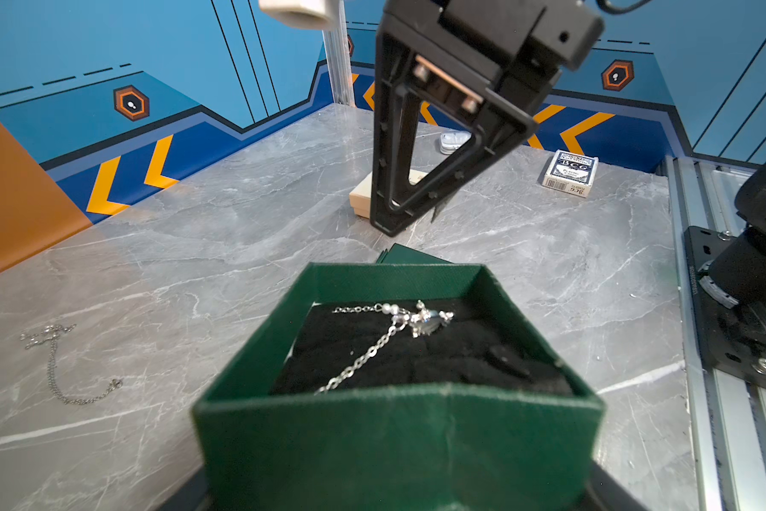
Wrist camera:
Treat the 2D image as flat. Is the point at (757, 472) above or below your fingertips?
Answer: In the 2D image, the point at (757, 472) is below the fingertips.
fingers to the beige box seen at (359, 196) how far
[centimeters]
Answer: 32.0 centimeters away.
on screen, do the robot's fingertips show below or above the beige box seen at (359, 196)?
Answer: The robot's fingertips appear below the beige box seen at (359, 196) in the 2D image.
